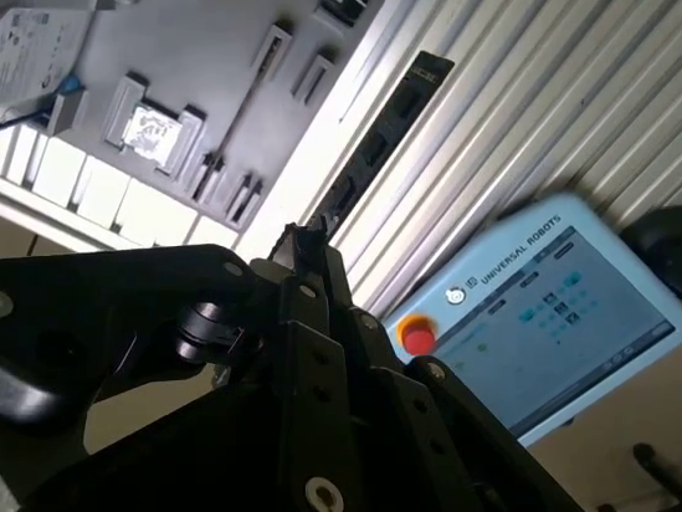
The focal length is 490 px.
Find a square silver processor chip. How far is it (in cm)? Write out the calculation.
Location: (153, 131)
Edges: (128, 122), (174, 146)
Apparent span = sqrt((174 - 128)^2 + (146 - 122)^2) = 52 px
Physical span: about 3.8 cm
Distance = focal length * physical span / apparent span = 490 * 3.8 / 52 = 35.8 cm
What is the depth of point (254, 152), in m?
0.39
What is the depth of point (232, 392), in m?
0.09
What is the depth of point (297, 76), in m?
0.36
